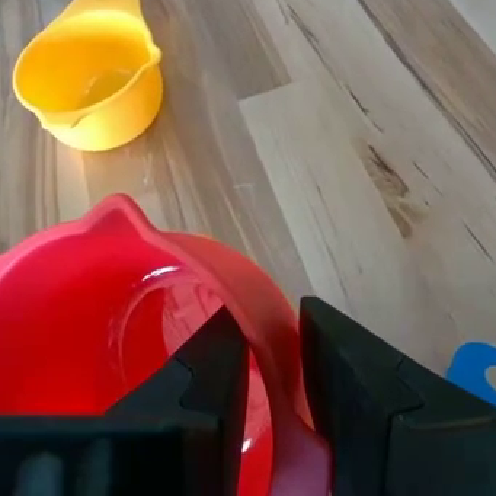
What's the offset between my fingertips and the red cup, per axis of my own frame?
Roughly 6.6 centimetres to the left, 1.5 centimetres down and 1.7 centimetres forward.
